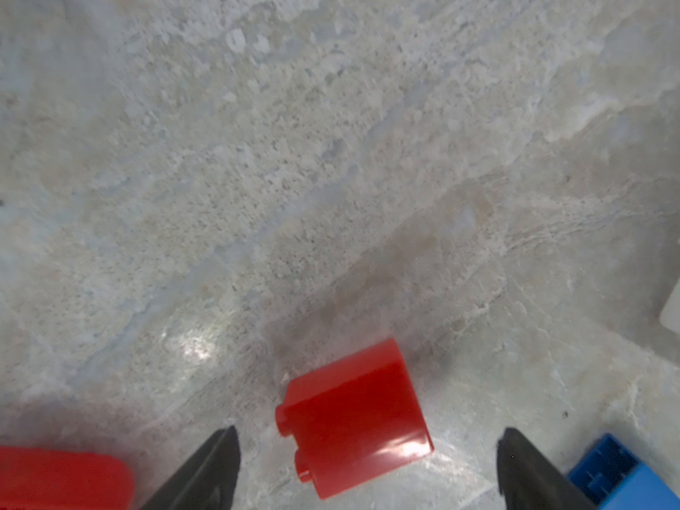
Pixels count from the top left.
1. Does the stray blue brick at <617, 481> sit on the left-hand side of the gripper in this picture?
no
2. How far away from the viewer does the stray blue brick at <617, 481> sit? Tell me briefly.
In this image, the depth of the stray blue brick at <617, 481> is roughly 11.7 cm.
